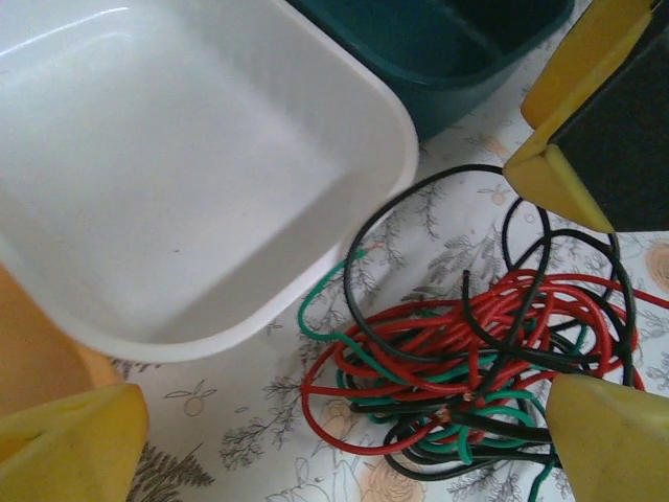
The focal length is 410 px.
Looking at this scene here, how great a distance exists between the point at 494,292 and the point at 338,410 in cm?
9.0

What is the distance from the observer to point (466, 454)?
0.154 metres

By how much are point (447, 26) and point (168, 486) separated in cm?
34.0

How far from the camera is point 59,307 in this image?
0.129 m

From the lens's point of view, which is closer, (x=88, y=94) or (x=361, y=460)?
(x=361, y=460)

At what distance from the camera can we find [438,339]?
16.3cm

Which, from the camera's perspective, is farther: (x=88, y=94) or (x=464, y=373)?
(x=88, y=94)

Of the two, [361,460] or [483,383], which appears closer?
[483,383]

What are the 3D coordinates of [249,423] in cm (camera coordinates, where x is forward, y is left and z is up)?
(18.4, 4.0, -7.8)

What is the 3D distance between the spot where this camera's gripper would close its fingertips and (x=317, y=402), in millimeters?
106

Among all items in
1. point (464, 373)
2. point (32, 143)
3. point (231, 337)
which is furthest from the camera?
point (32, 143)

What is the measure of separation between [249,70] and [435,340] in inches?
7.43

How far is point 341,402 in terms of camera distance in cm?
19.4

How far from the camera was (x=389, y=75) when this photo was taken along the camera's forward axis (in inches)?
7.64

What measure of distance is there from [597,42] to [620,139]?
2.97 inches

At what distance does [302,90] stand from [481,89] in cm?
10.0

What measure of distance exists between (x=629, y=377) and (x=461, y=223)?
12.0cm

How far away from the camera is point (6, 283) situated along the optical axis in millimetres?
185

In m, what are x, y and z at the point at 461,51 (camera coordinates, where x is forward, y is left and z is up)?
(0.298, -0.091, 0.148)

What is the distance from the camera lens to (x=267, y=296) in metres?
0.208

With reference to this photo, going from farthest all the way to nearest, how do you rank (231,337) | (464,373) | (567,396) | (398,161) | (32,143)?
(32,143), (398,161), (464,373), (231,337), (567,396)

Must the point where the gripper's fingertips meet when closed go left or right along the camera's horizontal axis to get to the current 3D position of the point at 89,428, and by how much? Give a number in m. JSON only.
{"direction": "left", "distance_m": 0.048}

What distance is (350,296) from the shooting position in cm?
14.3

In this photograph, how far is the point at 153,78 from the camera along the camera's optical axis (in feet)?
0.808

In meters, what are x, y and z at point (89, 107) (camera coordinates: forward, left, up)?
(0.233, 0.144, 0.083)

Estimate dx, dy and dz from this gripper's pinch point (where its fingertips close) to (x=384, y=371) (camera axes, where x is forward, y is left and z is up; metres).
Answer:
(0.065, -0.016, -0.013)

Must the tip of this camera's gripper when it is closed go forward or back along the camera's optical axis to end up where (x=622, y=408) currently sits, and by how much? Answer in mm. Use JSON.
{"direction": "back", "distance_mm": 21}
